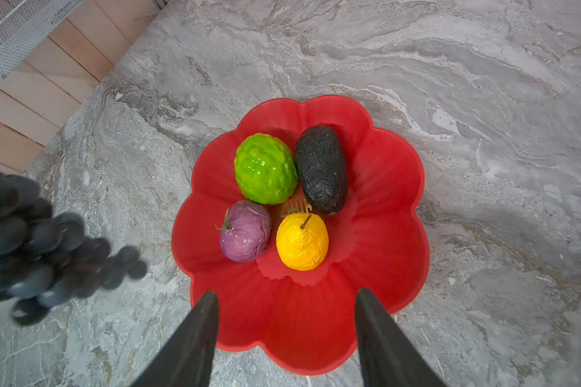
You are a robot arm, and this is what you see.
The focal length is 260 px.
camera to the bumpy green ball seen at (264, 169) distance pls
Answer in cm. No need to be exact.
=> 25 centimeters
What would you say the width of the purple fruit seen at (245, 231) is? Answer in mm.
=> 46 millimeters
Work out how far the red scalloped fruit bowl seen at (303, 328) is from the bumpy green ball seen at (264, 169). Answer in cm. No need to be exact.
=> 14 centimeters
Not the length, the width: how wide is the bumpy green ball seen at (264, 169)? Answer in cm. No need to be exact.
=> 6 centimeters
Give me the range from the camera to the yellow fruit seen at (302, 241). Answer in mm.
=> 222 millimeters
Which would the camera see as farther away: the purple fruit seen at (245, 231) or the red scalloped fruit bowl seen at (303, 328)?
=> the purple fruit
